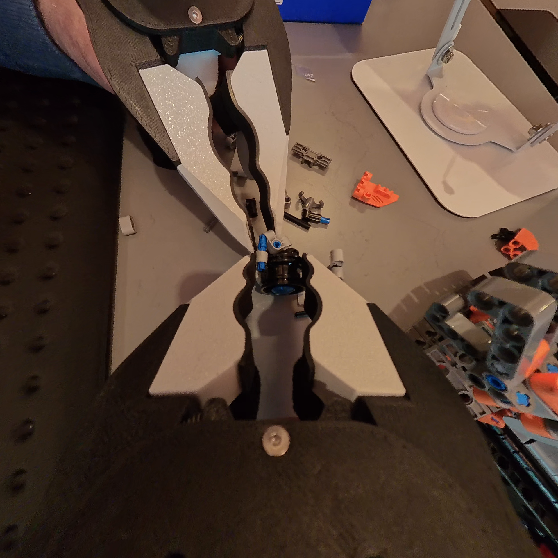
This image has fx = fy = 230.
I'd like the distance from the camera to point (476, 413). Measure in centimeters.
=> about 11.5 cm
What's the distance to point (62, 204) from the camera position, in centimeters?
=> about 16.4 cm
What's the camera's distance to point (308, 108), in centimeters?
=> about 24.9 cm
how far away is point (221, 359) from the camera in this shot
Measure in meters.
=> about 0.071 m
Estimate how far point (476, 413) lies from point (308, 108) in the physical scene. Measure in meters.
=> about 0.289 m
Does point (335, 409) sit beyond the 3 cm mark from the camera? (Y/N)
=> Y
